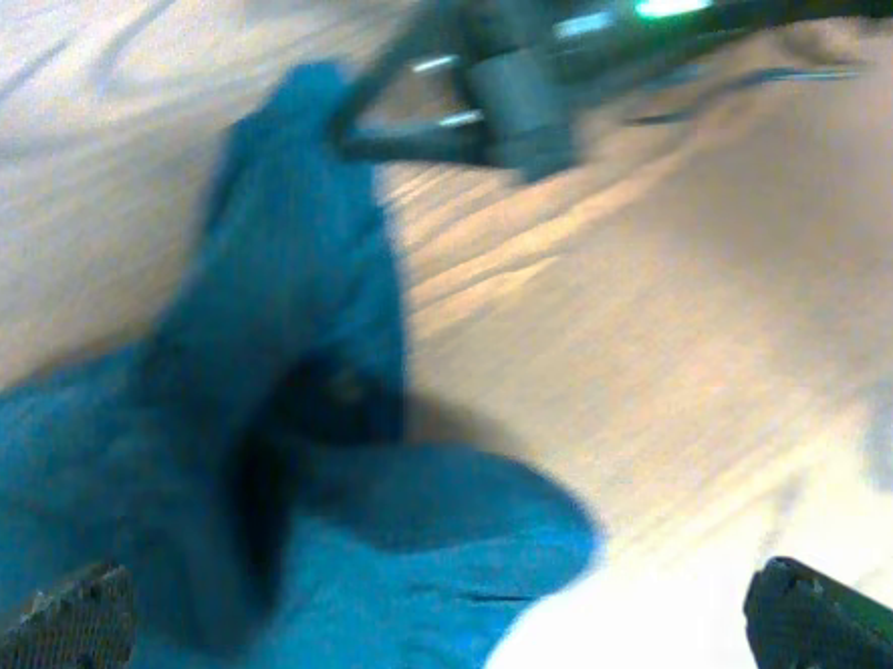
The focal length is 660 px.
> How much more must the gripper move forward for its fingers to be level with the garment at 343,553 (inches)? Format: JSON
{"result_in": 6.6}
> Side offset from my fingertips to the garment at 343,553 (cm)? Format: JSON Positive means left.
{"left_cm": 4.8}
